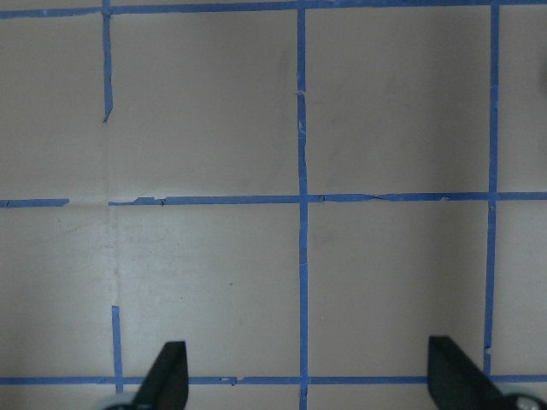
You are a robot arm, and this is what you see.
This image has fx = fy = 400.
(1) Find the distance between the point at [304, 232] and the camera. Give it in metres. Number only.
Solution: 0.512
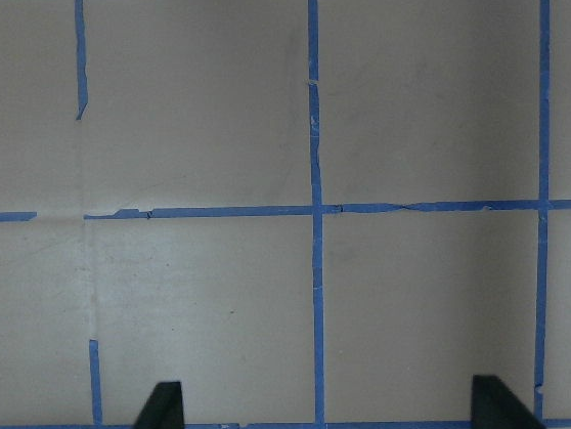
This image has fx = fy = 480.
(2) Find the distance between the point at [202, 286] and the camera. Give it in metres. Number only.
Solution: 0.517
